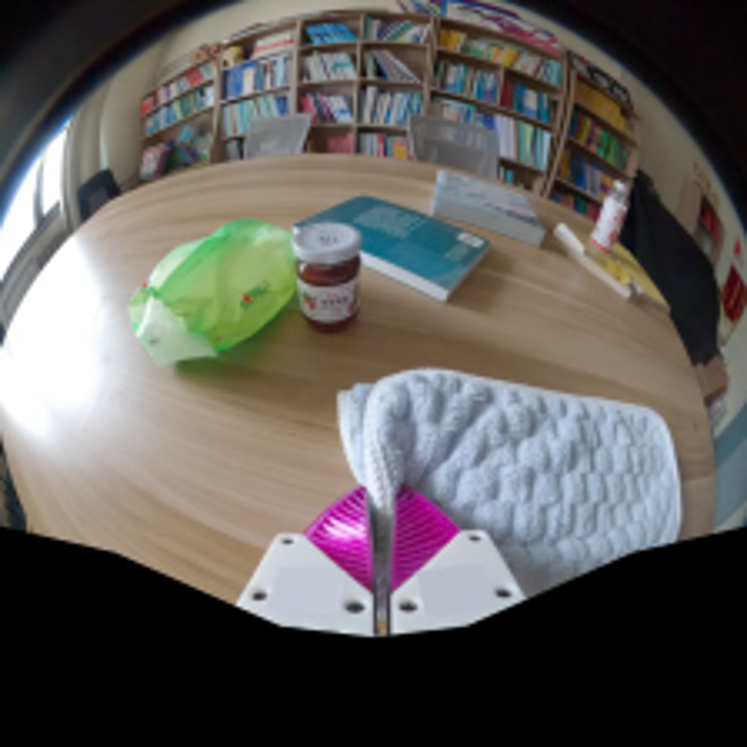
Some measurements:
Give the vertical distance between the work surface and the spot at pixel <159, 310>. around 69 mm
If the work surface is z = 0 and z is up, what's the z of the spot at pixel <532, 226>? around 38 mm
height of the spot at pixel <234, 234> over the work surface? around 82 mm
